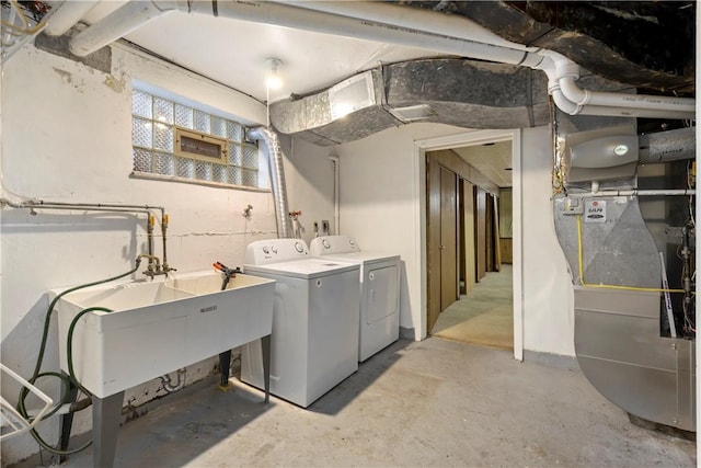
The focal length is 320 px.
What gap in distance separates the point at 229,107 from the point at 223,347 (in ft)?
6.13

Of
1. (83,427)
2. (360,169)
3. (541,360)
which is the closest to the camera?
(83,427)

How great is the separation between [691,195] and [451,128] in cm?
177

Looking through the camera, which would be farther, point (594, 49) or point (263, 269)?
point (263, 269)

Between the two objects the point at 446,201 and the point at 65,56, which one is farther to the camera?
the point at 446,201

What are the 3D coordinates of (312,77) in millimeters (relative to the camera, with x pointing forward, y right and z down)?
(2455, -289, -1196)

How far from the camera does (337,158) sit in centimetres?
372

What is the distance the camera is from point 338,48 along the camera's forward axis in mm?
2080

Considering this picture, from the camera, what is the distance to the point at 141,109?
85.7 inches

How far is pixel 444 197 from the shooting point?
13.8 feet

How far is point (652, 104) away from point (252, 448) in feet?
9.19

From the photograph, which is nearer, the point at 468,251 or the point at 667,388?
the point at 667,388

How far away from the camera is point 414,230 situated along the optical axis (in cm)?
329

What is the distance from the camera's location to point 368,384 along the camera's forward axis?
2.42m

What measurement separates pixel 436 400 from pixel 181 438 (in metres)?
1.59

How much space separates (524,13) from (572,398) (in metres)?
2.37

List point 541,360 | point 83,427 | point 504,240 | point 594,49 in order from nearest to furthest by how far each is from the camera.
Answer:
point 594,49 < point 83,427 < point 541,360 < point 504,240

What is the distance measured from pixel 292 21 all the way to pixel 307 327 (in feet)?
5.50

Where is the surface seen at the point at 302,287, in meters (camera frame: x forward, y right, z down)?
(2.11, -0.31, 0.35)

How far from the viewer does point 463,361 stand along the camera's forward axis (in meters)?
2.82

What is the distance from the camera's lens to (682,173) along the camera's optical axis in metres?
2.01

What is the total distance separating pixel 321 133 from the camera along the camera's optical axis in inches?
113

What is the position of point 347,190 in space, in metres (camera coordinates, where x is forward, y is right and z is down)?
(3.69, -0.03, -0.50)
